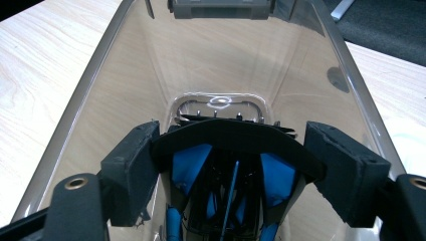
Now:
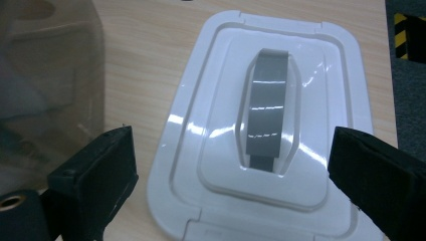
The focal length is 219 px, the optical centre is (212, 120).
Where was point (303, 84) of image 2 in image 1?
out of view
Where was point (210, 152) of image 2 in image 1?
out of view
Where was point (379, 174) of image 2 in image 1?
on the gripper
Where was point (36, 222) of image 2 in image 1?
on the gripper
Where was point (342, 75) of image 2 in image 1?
out of view
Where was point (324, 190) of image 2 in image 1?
out of view
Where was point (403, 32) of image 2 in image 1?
out of view
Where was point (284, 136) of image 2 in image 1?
out of view
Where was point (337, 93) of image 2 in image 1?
out of view
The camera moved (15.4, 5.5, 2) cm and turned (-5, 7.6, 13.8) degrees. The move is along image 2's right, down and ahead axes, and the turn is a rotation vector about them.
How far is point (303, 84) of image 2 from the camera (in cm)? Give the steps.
Same point in image 1: out of view, so can't triangulate
Depth ≈ 21.5 cm
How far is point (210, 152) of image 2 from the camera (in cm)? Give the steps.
Same point in image 1: out of view, so can't triangulate
Depth ≈ 18.4 cm
